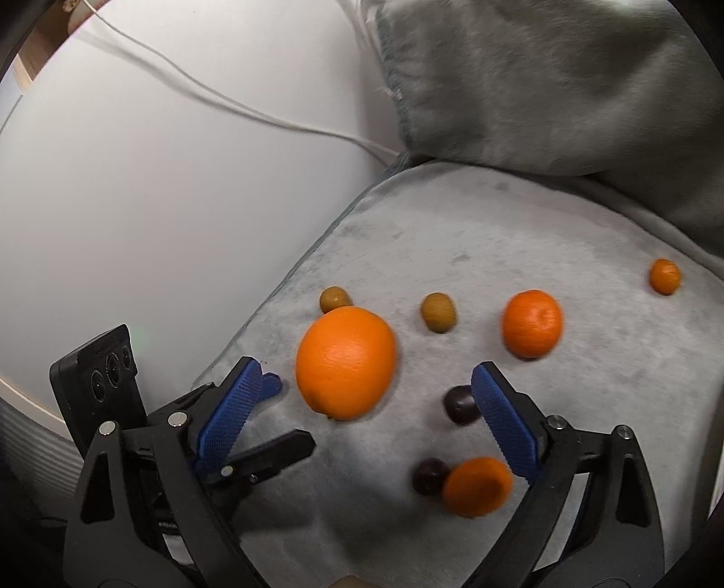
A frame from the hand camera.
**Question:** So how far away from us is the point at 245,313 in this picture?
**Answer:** Approx. 29.7 centimeters

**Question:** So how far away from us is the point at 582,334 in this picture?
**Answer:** Approx. 13.6 centimeters

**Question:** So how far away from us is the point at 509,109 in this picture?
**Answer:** Approx. 18.0 centimeters

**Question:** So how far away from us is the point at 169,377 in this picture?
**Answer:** Approx. 25.8 centimeters

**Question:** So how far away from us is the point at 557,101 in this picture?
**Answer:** Approx. 13.5 centimeters

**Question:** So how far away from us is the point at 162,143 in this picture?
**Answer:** Approx. 17.2 centimeters

